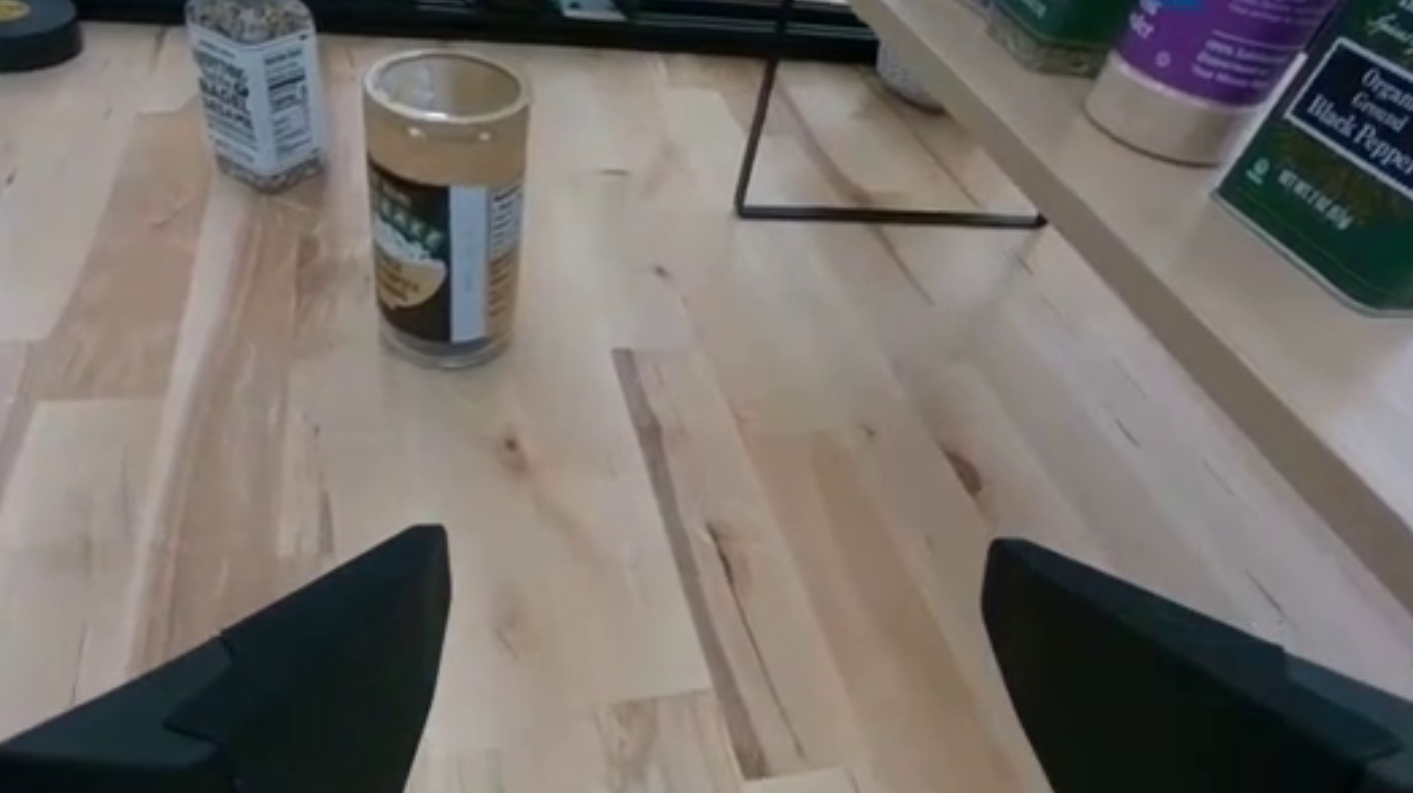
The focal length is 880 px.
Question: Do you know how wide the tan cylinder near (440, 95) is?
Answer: 56 millimetres

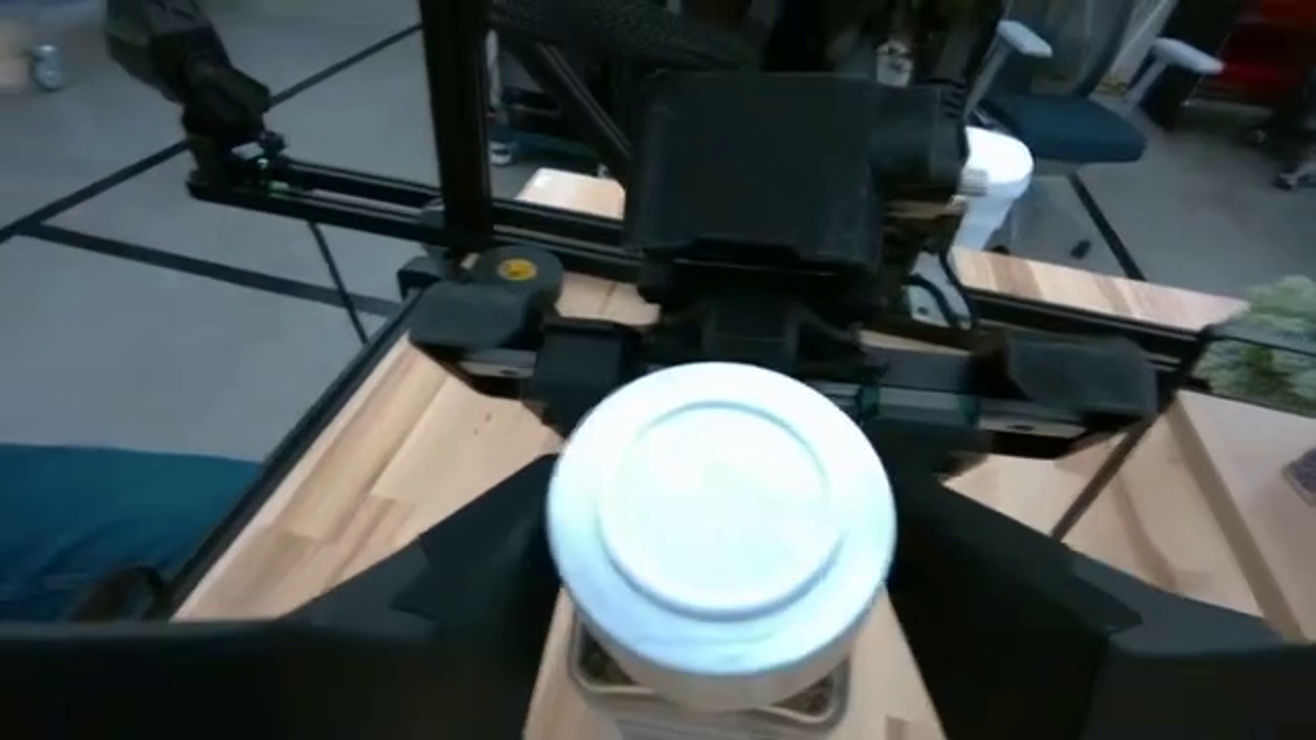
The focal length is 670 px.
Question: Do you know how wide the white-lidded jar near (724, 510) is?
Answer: 45 millimetres

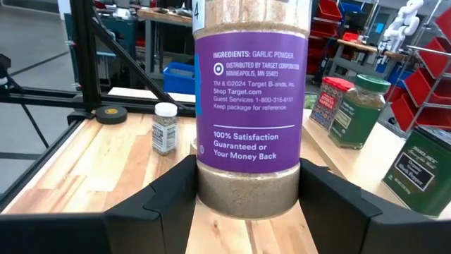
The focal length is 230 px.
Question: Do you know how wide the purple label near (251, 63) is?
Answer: 42 millimetres

